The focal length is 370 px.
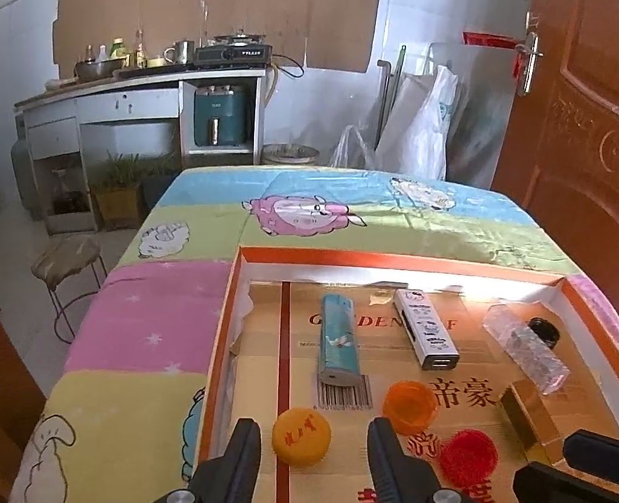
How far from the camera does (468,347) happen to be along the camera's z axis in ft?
0.80

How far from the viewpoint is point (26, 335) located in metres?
1.06

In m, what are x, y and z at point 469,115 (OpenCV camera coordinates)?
(0.690, -0.638, 1.468)

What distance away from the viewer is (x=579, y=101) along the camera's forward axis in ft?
2.06

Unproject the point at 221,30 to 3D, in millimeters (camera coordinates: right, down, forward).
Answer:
(-456, -1201, 1678)

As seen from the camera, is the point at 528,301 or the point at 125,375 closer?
the point at 125,375

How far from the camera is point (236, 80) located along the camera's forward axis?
1474 mm

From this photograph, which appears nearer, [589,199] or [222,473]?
[222,473]

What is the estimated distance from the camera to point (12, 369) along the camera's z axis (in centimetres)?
16.0

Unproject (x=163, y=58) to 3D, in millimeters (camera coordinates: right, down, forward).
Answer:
(-756, -1070, 1676)

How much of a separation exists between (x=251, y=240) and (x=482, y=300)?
0.22 m

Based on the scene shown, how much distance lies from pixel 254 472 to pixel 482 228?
435 mm

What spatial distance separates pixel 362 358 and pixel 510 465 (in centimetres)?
11.5

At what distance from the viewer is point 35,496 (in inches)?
4.79

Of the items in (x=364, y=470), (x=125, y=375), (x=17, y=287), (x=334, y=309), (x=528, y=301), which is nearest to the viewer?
(x=364, y=470)

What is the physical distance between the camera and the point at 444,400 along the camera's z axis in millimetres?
199

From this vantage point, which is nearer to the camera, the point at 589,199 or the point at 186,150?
the point at 589,199

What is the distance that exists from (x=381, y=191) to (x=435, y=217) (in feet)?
0.29

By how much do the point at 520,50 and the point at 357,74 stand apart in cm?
119.0

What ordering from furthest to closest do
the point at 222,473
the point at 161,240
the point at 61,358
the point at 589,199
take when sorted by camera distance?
1. the point at 61,358
2. the point at 589,199
3. the point at 161,240
4. the point at 222,473

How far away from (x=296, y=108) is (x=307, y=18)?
0.52m

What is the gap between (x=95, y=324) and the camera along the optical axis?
0.782ft

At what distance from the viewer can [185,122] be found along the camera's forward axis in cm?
150.9
